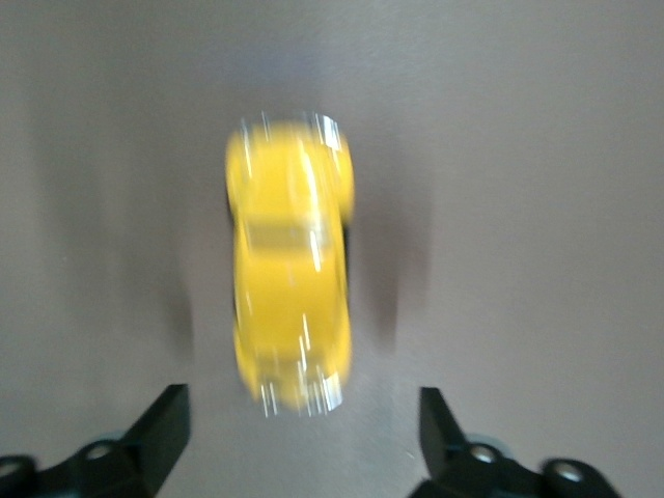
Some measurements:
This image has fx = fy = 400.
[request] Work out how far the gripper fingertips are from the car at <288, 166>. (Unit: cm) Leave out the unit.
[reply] 9.5
